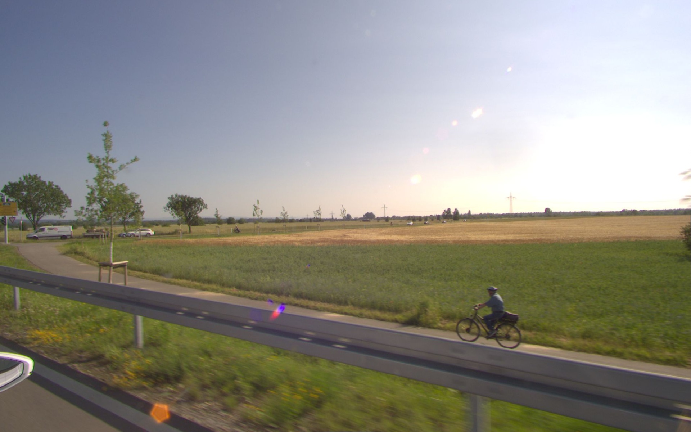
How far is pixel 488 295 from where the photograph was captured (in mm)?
15713

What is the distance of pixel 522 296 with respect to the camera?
51.3ft

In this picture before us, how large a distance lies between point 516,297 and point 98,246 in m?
40.9

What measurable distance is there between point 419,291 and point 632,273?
14.5 metres

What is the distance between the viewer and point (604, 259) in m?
28.2

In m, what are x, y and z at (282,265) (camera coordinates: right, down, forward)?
(-4.49, 2.90, 24.96)

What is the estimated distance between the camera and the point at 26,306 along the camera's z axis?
21.4ft

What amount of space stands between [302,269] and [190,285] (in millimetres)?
6910

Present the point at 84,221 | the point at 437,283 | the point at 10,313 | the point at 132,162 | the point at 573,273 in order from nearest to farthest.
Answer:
the point at 10,313, the point at 84,221, the point at 132,162, the point at 437,283, the point at 573,273

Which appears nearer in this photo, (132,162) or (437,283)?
(132,162)

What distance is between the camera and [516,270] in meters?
22.8

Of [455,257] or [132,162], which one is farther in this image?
[455,257]

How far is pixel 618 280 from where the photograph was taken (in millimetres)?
18909

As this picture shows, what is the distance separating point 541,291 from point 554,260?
1150 centimetres

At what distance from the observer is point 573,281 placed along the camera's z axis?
740 inches

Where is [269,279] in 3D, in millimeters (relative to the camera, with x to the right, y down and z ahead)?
(-4124, 2951, 18960)

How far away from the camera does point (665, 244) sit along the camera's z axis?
37606 mm

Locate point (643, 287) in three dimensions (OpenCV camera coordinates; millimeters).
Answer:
(14865, 3104, 17645)

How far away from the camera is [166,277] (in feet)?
73.5

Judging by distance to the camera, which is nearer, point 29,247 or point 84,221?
point 84,221

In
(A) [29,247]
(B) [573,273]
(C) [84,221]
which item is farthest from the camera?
(A) [29,247]

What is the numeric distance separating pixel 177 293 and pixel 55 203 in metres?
71.3

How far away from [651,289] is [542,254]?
49.4ft
